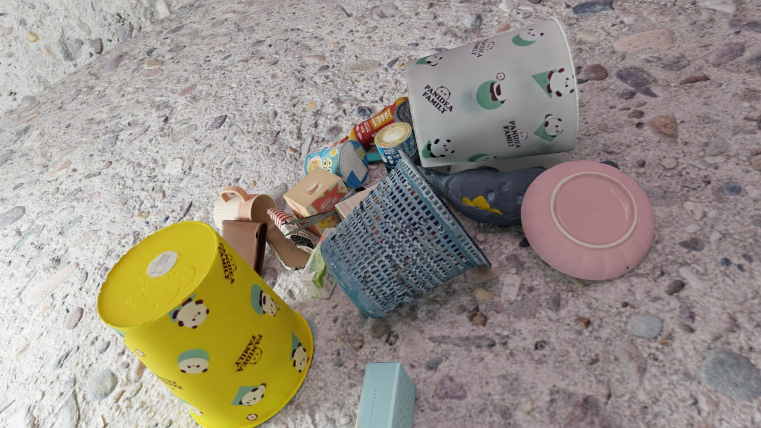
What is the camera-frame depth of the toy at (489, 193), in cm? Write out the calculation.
Edges: (420, 170), (546, 169)
Actual size parallel to the image plane ≈ 21.1 cm
Apparent size = sqrt((546 - 420)^2 + (170 - 169)^2) = 126 px
Focal length ≈ 550 px
Distance from the camera = focal length * actual size / apparent size = 550 * 21.1 / 126 = 92.1 cm
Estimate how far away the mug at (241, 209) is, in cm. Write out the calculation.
Edges: (213, 212), (276, 204)
Actual size parallel to the image plane ≈ 13.0 cm
Apparent size = sqrt((276 - 213)^2 + (212 - 204)^2) = 64 px
Distance from the camera = focal length * actual size / apparent size = 550 * 13.0 / 64 = 111.7 cm
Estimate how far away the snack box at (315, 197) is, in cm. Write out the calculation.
Edges: (296, 216), (341, 178)
Actual size parallel to the image plane ≈ 11.4 cm
Apparent size = sqrt((341 - 296)^2 + (216 - 178)^2) = 59 px
Distance from the camera = focal length * actual size / apparent size = 550 * 11.4 / 59 = 106.3 cm
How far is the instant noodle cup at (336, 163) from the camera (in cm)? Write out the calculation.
Edges: (303, 163), (368, 163)
Actual size parallel to the image plane ≈ 13.4 cm
Apparent size = 368 - 303 = 65 px
Distance from the camera = focal length * actual size / apparent size = 550 * 13.4 / 65 = 113.4 cm
